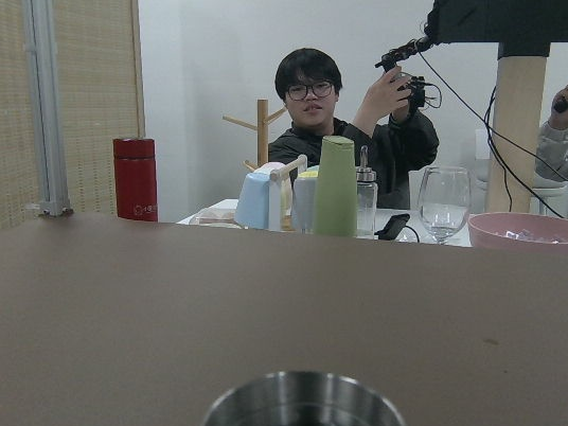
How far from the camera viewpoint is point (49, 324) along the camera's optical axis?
42.5 cm

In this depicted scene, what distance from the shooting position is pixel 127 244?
64.8 centimetres

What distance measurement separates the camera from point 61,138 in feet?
2.529

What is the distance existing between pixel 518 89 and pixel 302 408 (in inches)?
41.47

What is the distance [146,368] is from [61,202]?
0.501m

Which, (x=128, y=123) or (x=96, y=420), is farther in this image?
(x=128, y=123)

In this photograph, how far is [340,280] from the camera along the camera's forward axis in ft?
1.722

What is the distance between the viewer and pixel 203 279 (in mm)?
527

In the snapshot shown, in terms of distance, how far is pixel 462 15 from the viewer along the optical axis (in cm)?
112.2

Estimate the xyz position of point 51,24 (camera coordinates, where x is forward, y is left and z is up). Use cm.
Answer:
(73.6, 34.0, 27.5)

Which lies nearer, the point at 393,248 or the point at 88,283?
the point at 88,283

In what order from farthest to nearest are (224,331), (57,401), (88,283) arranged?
1. (88,283)
2. (224,331)
3. (57,401)

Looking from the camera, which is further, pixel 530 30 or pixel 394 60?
pixel 394 60

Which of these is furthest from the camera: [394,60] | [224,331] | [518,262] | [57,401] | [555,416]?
[394,60]

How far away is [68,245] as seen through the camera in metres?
0.642

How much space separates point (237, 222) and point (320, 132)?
0.716 meters

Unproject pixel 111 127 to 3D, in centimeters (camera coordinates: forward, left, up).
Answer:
(177.7, 60.9, 30.2)

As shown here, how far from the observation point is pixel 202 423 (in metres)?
0.288

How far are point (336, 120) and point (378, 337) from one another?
49.87 inches

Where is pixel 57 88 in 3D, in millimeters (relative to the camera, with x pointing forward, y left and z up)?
(758, 340, 187)

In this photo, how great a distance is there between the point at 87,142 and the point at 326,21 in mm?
1337

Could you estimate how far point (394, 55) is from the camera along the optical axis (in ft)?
4.212

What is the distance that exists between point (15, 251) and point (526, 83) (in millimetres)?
1073
